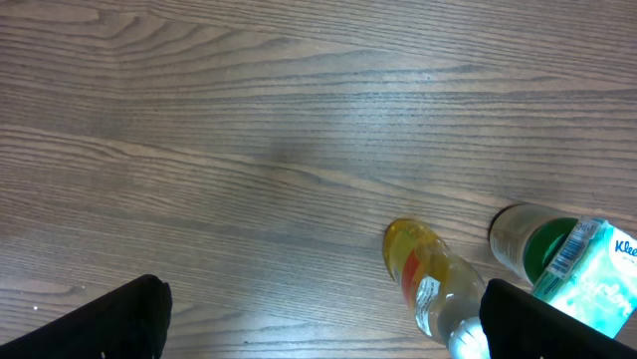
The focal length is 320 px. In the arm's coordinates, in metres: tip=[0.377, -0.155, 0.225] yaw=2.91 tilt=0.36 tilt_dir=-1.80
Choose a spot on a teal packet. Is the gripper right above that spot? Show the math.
Teal packet: at (587, 282)
Where the gripper would land: (318, 191)
Offset right in the picture: about 0.182 m
Offset up in the picture: about -0.044 m
Picture right, in the arm's axes = (cos(yaw), sin(yaw)) = (cos(2.91), sin(2.91)) = (-0.973, 0.230)
Picture up, in the arm's axes = (-sin(yaw), cos(yaw)) = (-0.230, -0.973)
Move = offset right * picture right + offset up * picture up = 0.182 * (-0.973, 0.230) + (-0.044) * (-0.230, -0.973) = (-0.167, 0.085) m
New position = tip + move = (0.377, -0.155) + (-0.167, 0.085) = (0.210, -0.070) m
Distance to move = sqrt((-0.167)^2 + 0.085^2) = 0.187 m
Lined up (within 0.02 m)? 0.187 >= 0.02, so no
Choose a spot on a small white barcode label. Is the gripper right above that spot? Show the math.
Small white barcode label: at (569, 254)
Where the gripper would land: (318, 191)
Offset right in the picture: about 0.176 m
Offset up in the picture: about -0.029 m
Picture right, in the arm's axes = (cos(yaw), sin(yaw)) = (cos(2.91), sin(2.91)) = (-0.973, 0.230)
Picture up, in the arm's axes = (-sin(yaw), cos(yaw)) = (-0.230, -0.973)
Move = offset right * picture right + offset up * picture up = 0.176 * (-0.973, 0.230) + (-0.029) * (-0.230, -0.973) = (-0.165, 0.069) m
New position = tip + move = (0.377, -0.155) + (-0.165, 0.069) = (0.212, -0.086) m
Distance to move = sqrt((-0.165)^2 + 0.069^2) = 0.179 m
Lined up (within 0.02 m)? 0.179 >= 0.02, so no
